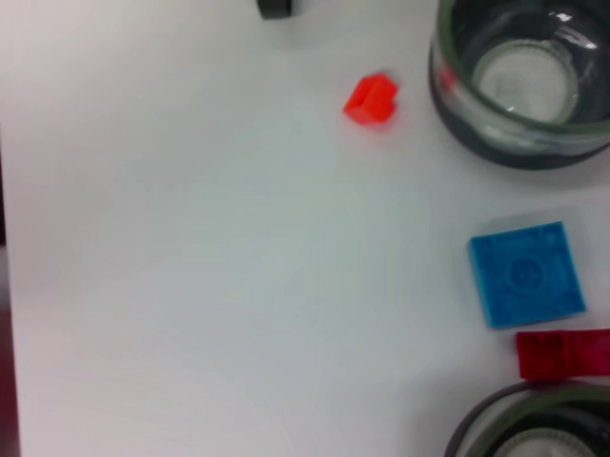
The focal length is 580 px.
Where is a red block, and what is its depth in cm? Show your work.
Position in the image: (369, 105)
Edges: (359, 123), (388, 79)
Span in the image = sqrt((388 - 359)^2 + (123 - 79)^2) = 53 px
Real span ≈ 2.1 cm
Distance from the camera = focal length * real span / span in the image = 580 * 2.1 / 53 = 23.0 cm
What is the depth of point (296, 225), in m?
0.23
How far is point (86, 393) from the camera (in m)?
0.23
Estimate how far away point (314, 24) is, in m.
0.24
